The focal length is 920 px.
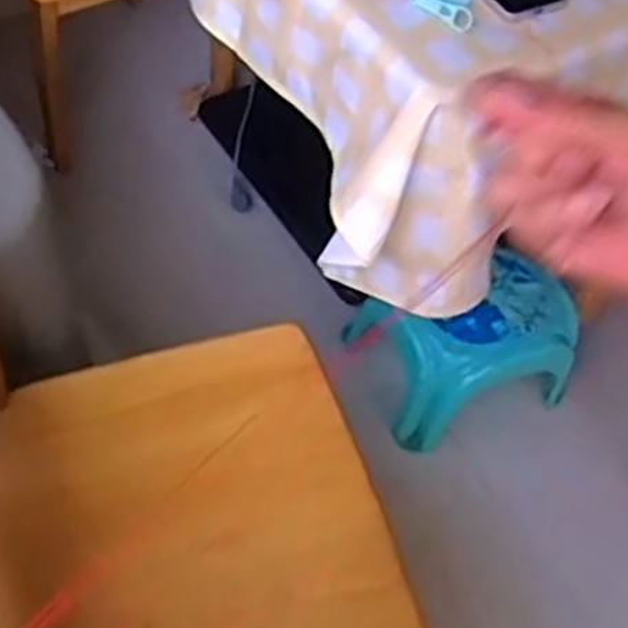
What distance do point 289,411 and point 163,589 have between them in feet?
0.830

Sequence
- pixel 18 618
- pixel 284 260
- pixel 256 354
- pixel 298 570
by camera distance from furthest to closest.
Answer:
1. pixel 284 260
2. pixel 256 354
3. pixel 298 570
4. pixel 18 618

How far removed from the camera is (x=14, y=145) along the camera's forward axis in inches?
40.24

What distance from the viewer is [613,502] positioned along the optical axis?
1642mm

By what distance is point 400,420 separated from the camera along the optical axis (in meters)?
1.559

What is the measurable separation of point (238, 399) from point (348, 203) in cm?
27.2

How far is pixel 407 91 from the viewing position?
2.944 ft

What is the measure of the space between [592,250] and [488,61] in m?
0.589

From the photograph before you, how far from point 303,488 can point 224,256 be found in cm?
84.6

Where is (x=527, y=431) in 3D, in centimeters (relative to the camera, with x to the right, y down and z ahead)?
(36.4, 20.0, 167.6)

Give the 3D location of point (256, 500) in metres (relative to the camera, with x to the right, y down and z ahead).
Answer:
(-0.066, 0.205, 1.035)

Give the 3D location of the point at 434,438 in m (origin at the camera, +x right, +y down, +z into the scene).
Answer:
(0.195, 0.203, 1.584)

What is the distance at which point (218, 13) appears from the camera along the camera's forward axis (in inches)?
44.09

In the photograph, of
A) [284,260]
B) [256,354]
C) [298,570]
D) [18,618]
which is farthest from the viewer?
[284,260]

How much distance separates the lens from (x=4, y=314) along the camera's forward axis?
3.370 ft

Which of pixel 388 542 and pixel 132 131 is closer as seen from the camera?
pixel 388 542

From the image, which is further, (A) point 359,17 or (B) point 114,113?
(B) point 114,113

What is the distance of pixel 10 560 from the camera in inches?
36.07

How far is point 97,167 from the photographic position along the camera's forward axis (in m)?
1.794

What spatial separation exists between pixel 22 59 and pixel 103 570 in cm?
129.3

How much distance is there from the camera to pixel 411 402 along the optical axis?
5.110ft

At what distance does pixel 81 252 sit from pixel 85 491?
2.949 feet

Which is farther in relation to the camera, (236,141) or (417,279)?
(236,141)
